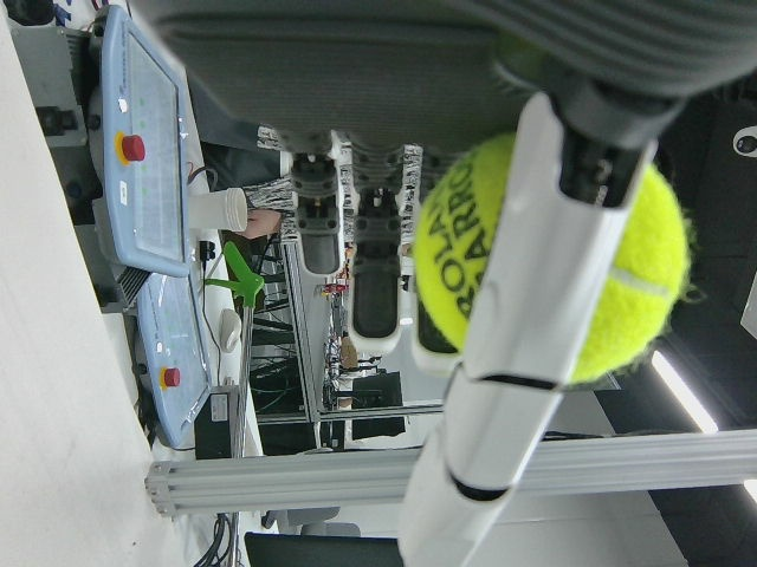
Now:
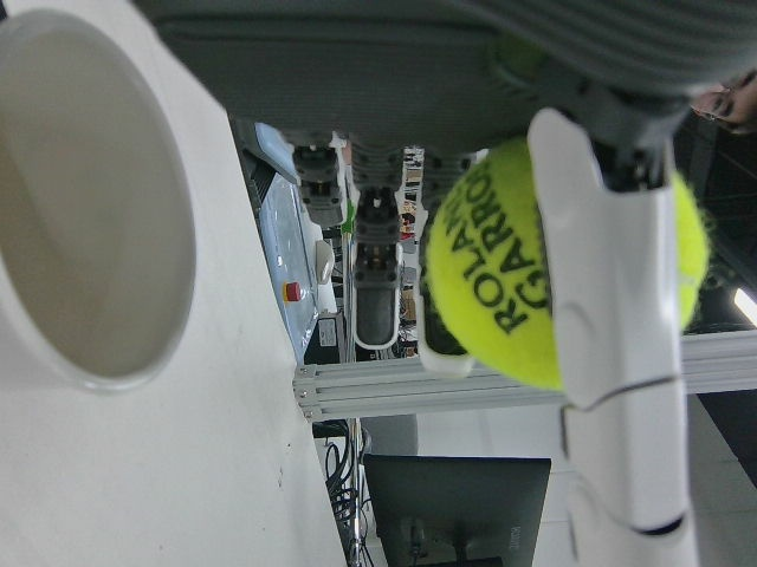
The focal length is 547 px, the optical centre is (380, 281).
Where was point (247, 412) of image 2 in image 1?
[73, 525]
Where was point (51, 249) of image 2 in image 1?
out of view
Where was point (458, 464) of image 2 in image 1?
[336, 545]
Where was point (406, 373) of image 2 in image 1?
[255, 474]
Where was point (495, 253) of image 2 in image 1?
moved
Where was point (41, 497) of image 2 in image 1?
out of view
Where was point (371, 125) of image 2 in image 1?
on the gripper
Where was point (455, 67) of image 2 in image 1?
on the gripper
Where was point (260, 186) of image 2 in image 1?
[131, 285]
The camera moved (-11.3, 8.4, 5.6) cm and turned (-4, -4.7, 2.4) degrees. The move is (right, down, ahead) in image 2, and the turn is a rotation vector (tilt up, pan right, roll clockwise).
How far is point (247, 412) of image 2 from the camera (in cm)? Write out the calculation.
Match in image 1: (73, 525)
Lens distortion: small
Corrected for the turn = (73, 525) rotated by (4, 4.7, -2.4) degrees = (146, 483)
Parallax in x = 146 - 247 = -101 px
Pixels from centre = 146 - 380 = -234 px
Depth = (focal length * move right - pixels from centre * move ahead) / parallax = (547 * (-11.3) - (-234) * 5.6) / (-101) = (-6181.1 - (-1310.4)) / (-101) = -4870.7 / (-101) = 48.2 cm
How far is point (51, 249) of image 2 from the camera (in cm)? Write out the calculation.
Match in image 1: out of view, so can't triangulate
Depth by eye: about 20.9 cm
